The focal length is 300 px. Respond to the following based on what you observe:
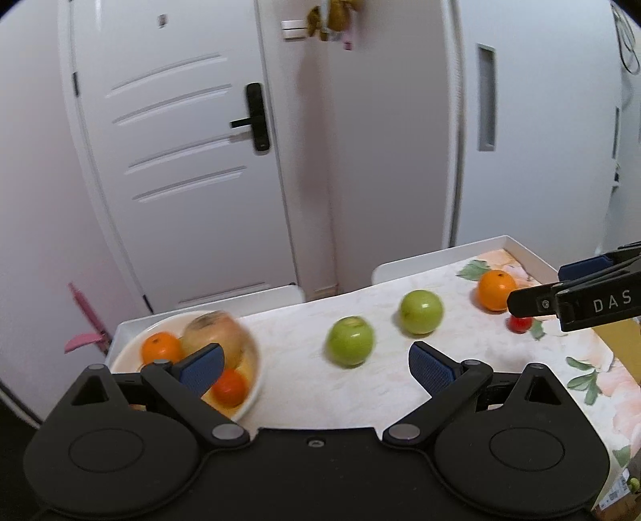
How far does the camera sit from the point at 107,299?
102.6 centimetres

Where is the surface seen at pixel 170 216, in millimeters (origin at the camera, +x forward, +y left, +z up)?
(1132, 623, 261)

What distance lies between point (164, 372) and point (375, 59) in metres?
0.717

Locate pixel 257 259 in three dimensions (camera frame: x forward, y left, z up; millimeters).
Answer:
(1354, 280, 86)

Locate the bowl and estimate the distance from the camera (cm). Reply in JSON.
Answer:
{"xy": [250, 394], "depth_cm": 26.7}

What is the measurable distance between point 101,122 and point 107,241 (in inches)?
20.64

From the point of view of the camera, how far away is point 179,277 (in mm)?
1294

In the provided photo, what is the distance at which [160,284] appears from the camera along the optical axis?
128.4cm

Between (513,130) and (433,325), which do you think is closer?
(433,325)

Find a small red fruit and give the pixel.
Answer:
(520, 324)

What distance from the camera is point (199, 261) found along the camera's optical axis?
1282 millimetres

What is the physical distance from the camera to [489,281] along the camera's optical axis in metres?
0.358

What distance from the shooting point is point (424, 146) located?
1.618 ft

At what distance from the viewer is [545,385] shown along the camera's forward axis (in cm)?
7.2

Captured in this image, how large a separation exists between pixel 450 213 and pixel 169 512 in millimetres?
561

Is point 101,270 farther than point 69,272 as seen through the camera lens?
Yes

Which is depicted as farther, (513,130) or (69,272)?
(69,272)

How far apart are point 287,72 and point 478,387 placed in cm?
120.4

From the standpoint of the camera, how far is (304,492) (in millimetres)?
44
